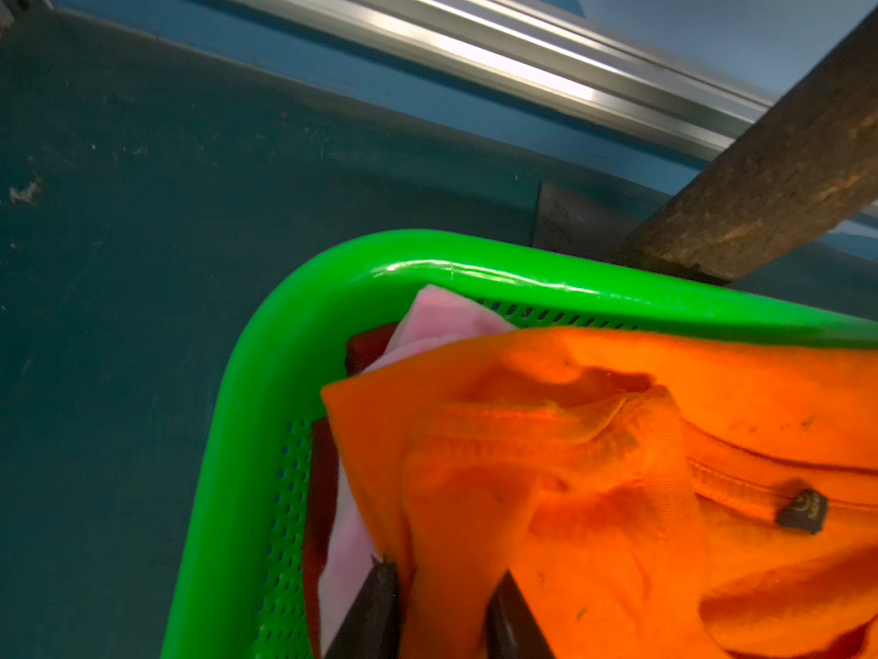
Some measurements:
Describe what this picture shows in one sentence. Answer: A bright green plastic basket holding orange, pink and dark red cloth sits on a dark teal surface, with dark gripper tips at the bottom edge and a brown post and metal rail behind it.
Determine if the end effector, advanced 0.091m along its pointing direction, would still be short of the point seen at (446, 318). Yes or no? Answer: No
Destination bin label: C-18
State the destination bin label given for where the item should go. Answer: The destination bin label is C-18.
Compute the lateral displacement of the point seen at (446, 318) from the center of the fingertips. [m] Answer: Right 0.001m
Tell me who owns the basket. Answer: I can't tell from the photo who owns it.
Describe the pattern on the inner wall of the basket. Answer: Rows of small holes
